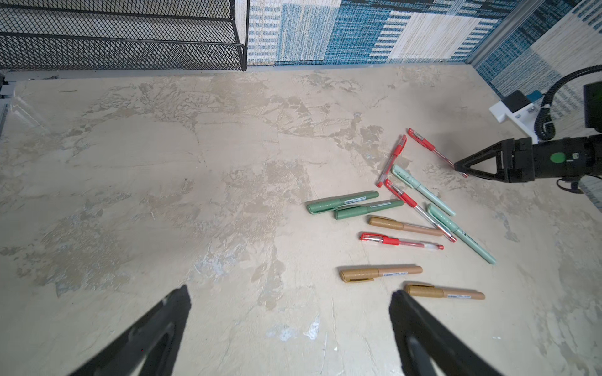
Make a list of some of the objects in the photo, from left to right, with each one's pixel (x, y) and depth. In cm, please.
1. dark green pen: [323, 205]; 33.8 cm
2. dark green pen: [343, 212]; 34.0 cm
3. brown pen: [361, 275]; 30.2 cm
4. brown pen: [382, 222]; 34.8 cm
5. light green pen: [399, 173]; 40.7 cm
6. brown pen: [425, 290]; 31.2 cm
7. light green pen: [440, 216]; 38.0 cm

